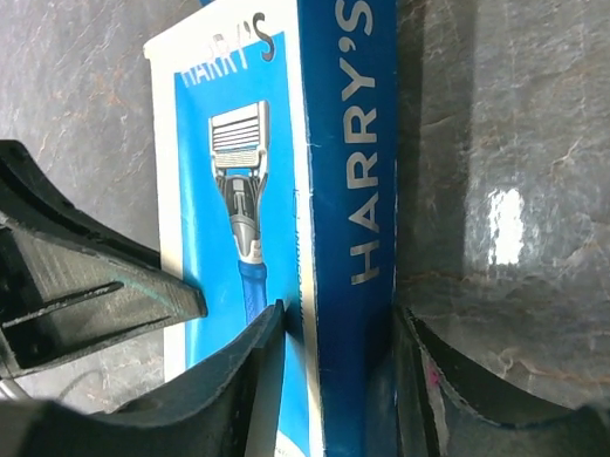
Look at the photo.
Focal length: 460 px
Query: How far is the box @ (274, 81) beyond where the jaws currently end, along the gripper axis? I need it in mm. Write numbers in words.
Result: forty-two millimetres
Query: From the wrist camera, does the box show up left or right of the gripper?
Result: left
